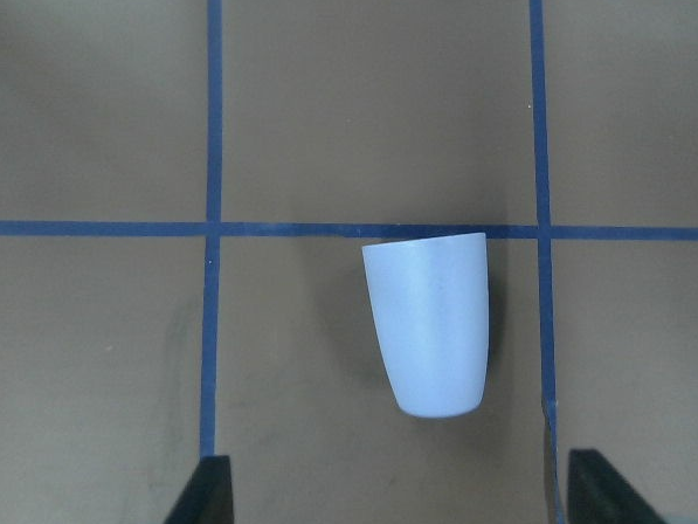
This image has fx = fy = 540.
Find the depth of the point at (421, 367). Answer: 32.3 cm
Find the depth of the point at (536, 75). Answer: 40.2 cm
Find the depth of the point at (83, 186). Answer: 37.1 cm
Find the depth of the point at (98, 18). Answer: 38.0 cm
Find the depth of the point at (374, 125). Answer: 39.0 cm
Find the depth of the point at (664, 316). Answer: 39.6 cm
